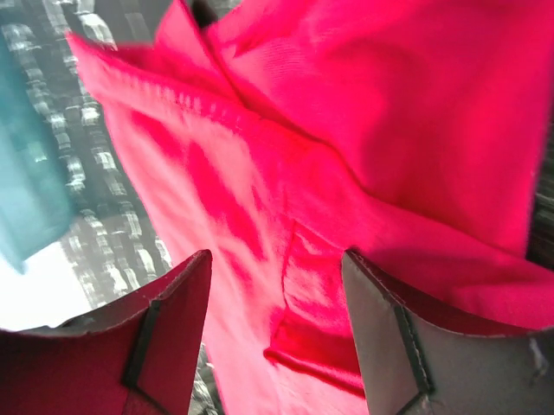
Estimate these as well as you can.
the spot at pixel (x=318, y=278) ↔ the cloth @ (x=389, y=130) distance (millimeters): 70
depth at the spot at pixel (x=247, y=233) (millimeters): 168
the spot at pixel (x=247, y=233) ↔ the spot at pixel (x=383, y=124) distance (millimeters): 86
